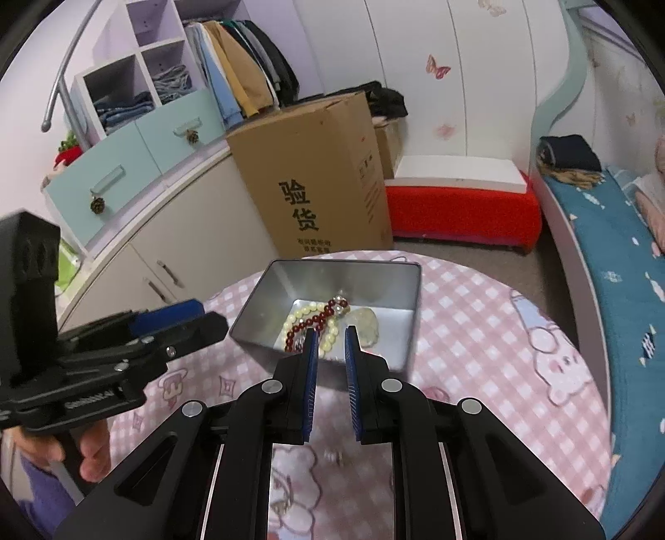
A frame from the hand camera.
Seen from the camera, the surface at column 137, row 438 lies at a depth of 20.6 cm.
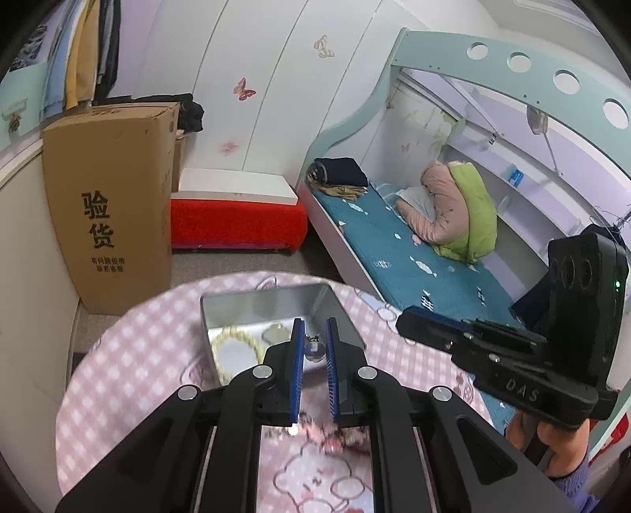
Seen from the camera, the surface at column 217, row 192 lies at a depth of 110.8 cm.
